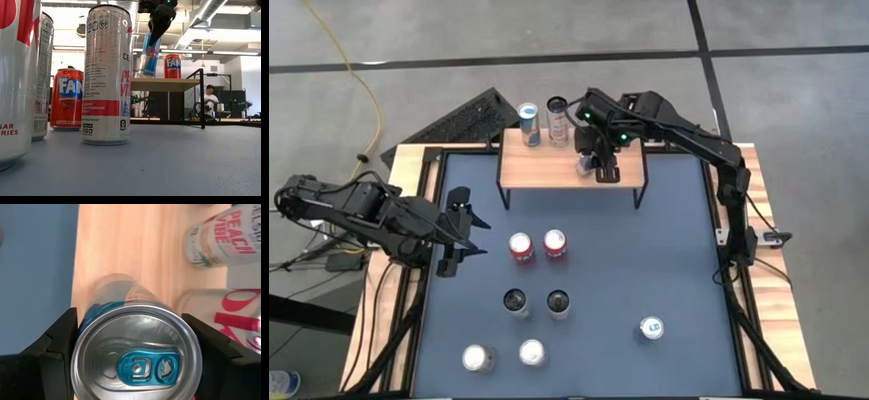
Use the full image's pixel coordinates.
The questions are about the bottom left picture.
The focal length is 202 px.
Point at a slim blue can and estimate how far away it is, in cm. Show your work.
Pixel: (132, 357)
Endpoints: (79, 337), (196, 337)
Span in pixels = 196 - 79 = 117 px
True span ~ 4.5 cm
Distance = focal length * true span / span in pixels = 202 * 4.5 / 117 = 7.8 cm
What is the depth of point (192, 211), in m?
0.250
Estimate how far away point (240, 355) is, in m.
0.067
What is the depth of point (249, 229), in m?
0.157
